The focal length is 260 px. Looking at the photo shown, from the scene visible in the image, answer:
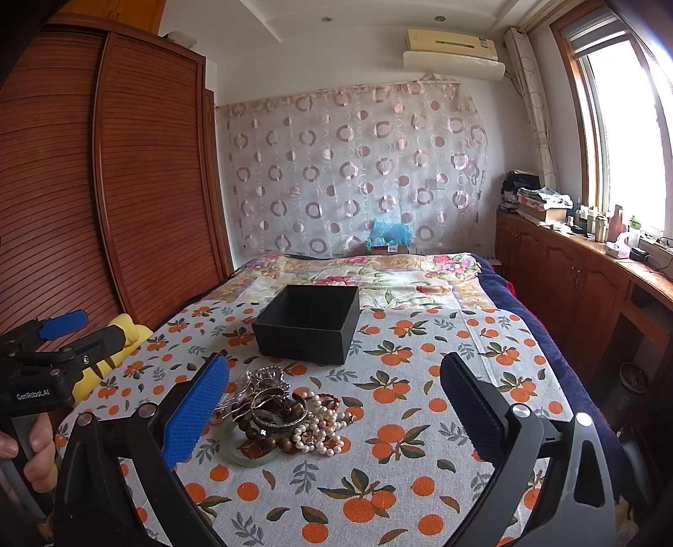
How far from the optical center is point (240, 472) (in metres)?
0.190

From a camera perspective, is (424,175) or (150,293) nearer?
(150,293)

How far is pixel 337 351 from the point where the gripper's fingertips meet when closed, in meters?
0.200

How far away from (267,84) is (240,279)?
72.49 inches

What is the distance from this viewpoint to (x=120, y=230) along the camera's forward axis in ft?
2.364

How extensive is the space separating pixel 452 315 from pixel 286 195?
203.8 centimetres

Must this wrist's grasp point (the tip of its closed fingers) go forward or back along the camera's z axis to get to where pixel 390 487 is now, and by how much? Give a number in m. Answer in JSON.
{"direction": "forward", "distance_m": 0.041}

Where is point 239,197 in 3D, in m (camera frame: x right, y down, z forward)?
(-0.894, -0.810, 2.217)

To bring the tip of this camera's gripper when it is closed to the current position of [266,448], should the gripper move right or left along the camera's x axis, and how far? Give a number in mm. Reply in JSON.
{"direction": "left", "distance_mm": 67}

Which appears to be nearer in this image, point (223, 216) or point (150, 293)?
point (150, 293)

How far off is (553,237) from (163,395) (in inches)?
71.16

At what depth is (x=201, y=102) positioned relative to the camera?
1.053 m

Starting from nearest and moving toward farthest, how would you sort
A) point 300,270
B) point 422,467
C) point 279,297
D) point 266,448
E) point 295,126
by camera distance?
point 422,467, point 266,448, point 279,297, point 300,270, point 295,126

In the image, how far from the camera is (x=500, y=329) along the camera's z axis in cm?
35.2

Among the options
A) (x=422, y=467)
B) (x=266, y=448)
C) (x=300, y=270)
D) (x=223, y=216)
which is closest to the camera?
(x=422, y=467)

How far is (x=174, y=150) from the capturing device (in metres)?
0.964

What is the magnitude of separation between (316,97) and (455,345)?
87.52 inches

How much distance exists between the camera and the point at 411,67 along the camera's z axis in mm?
1515

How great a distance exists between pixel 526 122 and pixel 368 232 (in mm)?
1877

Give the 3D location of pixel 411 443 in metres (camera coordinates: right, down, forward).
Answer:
(0.075, 0.156, 0.211)

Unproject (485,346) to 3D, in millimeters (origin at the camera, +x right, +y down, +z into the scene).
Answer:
(220, 91, 325)

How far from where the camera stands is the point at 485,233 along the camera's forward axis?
197.2cm

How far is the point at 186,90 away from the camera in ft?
3.018

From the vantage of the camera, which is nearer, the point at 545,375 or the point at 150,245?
the point at 545,375

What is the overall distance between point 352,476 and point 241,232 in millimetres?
2447

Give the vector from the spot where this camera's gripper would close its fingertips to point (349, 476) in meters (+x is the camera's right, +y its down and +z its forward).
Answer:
(0.012, 0.137, 0.058)

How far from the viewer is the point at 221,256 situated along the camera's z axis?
1459 millimetres
